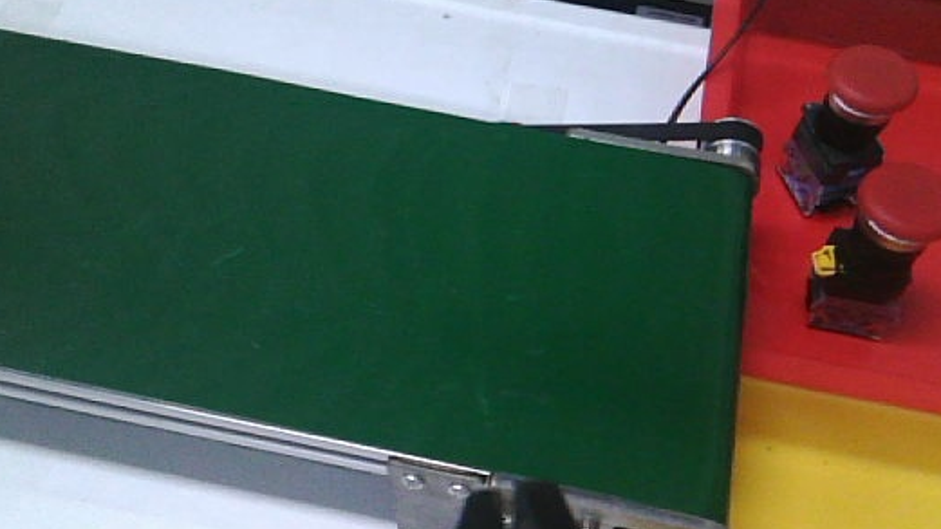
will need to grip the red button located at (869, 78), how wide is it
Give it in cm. ~3.6 cm
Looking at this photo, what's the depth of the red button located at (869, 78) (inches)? ~14.8 in
